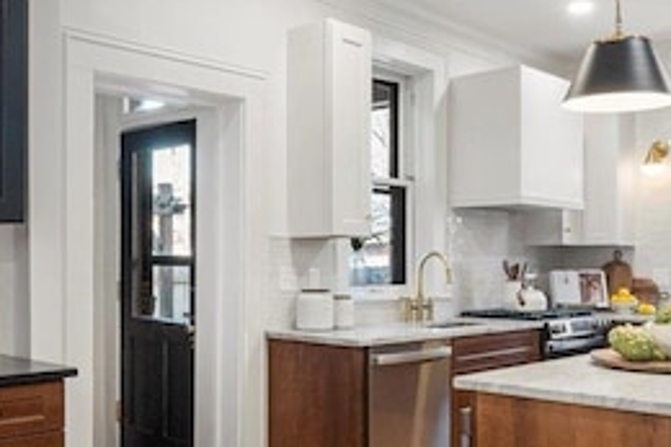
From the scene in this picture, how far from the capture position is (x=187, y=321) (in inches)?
183

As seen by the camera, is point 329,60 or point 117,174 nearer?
point 329,60

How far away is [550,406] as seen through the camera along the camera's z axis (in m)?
2.32

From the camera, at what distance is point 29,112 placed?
3.40 m

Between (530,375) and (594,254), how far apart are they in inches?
163

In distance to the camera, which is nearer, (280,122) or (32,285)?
(32,285)

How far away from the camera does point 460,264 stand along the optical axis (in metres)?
5.56

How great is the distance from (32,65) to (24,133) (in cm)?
40

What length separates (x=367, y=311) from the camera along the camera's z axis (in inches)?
193

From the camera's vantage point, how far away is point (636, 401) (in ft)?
6.87

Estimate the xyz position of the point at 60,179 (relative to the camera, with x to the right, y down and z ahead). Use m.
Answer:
(-1.11, -0.17, 3.50)

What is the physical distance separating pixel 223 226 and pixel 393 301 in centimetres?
126

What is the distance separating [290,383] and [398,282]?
1.29m

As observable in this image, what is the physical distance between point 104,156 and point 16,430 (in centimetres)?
277

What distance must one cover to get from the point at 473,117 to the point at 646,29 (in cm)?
152

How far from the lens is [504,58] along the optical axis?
6.07m

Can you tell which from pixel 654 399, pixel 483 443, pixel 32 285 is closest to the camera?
pixel 654 399

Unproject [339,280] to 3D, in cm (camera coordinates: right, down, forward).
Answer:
(3, 32, 465)

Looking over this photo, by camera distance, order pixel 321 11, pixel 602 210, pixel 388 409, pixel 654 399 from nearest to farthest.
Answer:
pixel 654 399 → pixel 388 409 → pixel 321 11 → pixel 602 210

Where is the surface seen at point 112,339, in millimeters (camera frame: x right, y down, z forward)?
(-1369, 728, 5261)

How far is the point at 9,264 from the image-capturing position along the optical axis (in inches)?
135

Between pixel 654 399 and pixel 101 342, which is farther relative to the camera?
pixel 101 342

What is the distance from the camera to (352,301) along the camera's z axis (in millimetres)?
4557
